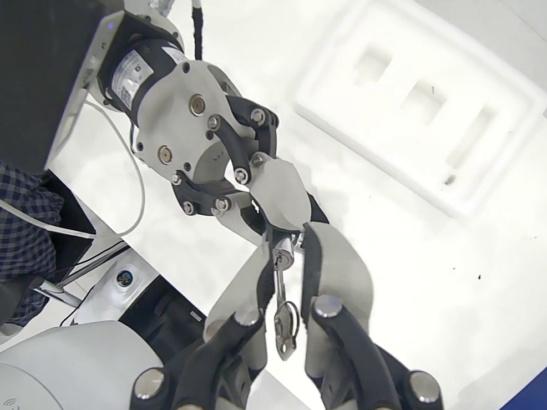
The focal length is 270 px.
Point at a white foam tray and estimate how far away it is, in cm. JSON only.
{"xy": [421, 99], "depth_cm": 36.7}
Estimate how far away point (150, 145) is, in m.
0.169
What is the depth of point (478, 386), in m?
0.428
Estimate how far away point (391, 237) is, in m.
0.421
